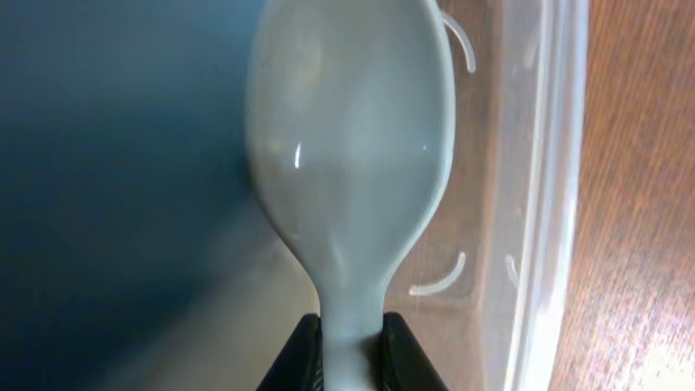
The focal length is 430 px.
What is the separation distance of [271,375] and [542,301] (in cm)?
18.7

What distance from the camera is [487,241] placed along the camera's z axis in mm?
210

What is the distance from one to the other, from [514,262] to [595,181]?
0.055 meters

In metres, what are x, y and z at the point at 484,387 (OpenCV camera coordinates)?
(0.081, 0.114, 0.251)

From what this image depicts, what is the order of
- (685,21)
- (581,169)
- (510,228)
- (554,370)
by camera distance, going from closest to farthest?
(685,21) → (581,169) → (510,228) → (554,370)

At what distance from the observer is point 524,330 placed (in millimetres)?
226

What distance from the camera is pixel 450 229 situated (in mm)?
213

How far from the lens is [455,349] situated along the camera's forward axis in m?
0.245

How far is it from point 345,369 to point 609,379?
0.203m

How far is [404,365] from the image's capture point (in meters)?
0.069

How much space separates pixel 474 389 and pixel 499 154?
14.9 centimetres

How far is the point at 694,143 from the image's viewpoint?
16.5cm

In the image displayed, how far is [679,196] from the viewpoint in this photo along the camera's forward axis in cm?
17.5

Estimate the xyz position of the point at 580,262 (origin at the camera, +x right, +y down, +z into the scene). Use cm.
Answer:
(11.2, 3.2, 20.0)

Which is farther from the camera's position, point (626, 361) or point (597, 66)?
point (626, 361)

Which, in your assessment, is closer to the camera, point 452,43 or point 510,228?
point 452,43

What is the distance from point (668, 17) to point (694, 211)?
0.082m

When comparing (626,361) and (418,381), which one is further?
(626,361)

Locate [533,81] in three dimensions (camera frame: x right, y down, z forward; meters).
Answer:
(0.077, -0.047, 0.173)

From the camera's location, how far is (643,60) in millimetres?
158

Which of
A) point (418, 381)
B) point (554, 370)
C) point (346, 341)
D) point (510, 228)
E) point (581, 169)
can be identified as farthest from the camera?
point (554, 370)

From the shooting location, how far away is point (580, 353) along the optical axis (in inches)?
8.73

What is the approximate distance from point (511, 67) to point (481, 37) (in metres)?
0.018
